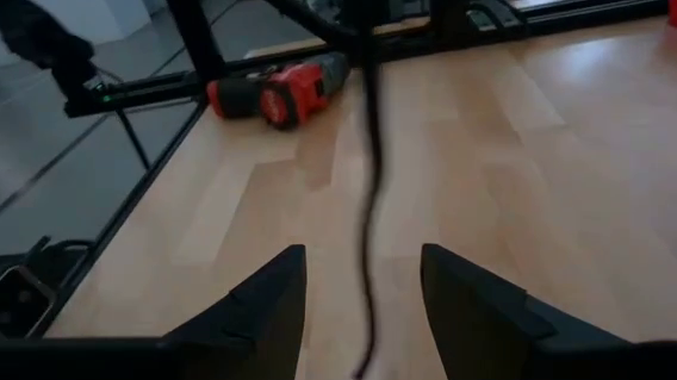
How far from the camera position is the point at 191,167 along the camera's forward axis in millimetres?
421

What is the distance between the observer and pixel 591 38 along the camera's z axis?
0.485 meters

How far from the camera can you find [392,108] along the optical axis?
1.435 feet

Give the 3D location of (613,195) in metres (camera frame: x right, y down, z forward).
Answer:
(0.192, 0.004, 0.274)

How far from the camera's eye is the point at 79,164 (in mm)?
2160

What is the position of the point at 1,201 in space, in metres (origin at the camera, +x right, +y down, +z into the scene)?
(-1.790, 0.063, 1.981)

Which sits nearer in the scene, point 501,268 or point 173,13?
point 501,268

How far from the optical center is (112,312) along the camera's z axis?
0.896ft

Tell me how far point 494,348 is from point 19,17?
0.712 metres

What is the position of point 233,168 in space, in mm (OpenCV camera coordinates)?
(-110, -22, 402)

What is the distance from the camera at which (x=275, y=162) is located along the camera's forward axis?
0.396 metres

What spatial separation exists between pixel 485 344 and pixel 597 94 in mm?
403

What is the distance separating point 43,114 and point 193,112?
3278mm

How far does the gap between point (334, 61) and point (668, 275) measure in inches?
15.17

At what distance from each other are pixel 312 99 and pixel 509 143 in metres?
0.211

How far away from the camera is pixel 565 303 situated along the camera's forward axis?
0.218m

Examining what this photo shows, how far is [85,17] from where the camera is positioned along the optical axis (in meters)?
4.233

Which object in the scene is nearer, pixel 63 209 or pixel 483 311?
pixel 483 311

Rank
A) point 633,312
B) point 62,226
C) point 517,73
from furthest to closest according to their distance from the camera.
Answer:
point 62,226, point 517,73, point 633,312

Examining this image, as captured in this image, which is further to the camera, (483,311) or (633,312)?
(633,312)

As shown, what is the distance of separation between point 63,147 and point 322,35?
254.2 cm

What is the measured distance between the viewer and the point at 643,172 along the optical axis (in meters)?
0.288

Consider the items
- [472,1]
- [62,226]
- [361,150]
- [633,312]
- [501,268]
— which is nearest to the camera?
[633,312]
